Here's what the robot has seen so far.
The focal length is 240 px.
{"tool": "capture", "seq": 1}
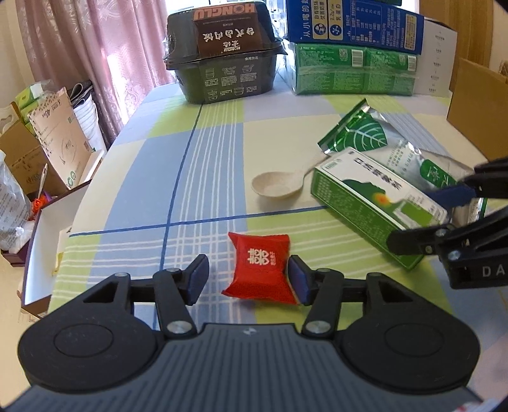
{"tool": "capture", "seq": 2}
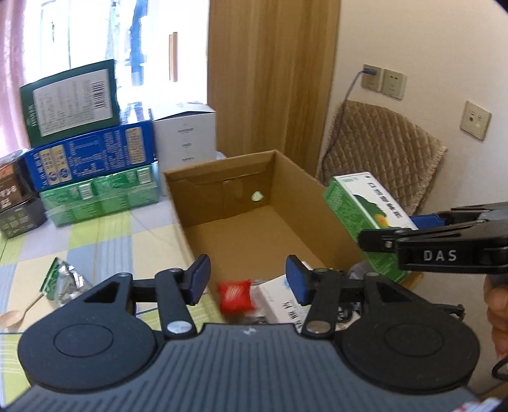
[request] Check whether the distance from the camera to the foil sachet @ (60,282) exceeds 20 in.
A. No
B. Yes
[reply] A
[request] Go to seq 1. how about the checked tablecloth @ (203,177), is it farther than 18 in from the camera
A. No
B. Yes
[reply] A
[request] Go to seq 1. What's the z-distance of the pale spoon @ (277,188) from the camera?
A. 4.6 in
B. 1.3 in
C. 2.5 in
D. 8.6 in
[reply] D
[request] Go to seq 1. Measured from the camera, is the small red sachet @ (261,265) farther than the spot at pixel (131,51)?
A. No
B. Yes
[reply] A
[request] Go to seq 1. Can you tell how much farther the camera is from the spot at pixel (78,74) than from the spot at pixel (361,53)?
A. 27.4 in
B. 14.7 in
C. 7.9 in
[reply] A
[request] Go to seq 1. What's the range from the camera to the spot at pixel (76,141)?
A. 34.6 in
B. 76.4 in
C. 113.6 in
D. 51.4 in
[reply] A
